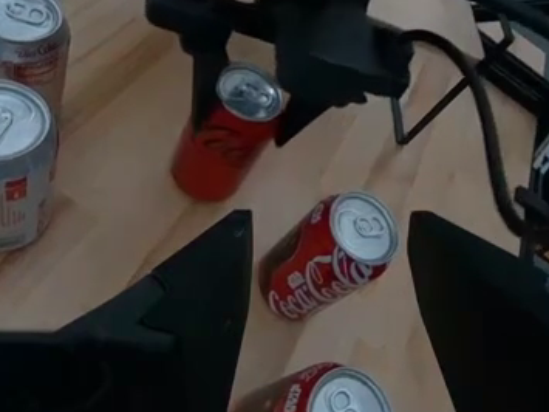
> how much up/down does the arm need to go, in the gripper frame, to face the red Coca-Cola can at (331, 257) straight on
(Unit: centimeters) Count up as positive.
-12.5
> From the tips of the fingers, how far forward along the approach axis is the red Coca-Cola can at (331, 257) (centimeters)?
19.0
